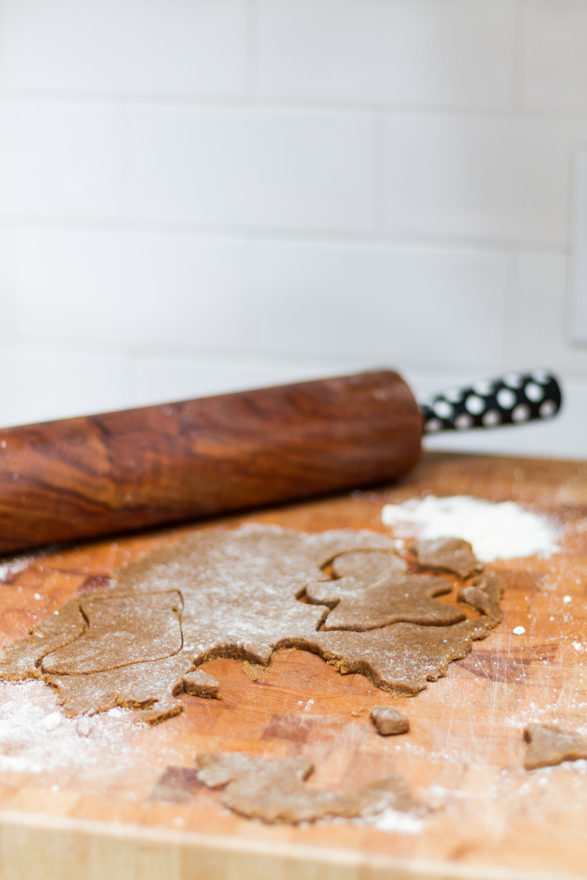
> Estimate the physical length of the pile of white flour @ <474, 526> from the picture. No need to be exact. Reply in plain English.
I make the pile of white flour @ <474, 526> about 4 in.
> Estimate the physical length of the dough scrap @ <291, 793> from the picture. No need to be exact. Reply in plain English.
I make the dough scrap @ <291, 793> about 3 in.
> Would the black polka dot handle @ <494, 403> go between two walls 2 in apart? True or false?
true
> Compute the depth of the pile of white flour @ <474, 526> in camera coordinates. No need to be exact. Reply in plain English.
Approximately 30 in.
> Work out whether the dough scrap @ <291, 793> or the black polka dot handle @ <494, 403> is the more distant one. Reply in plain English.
The black polka dot handle is deeper.
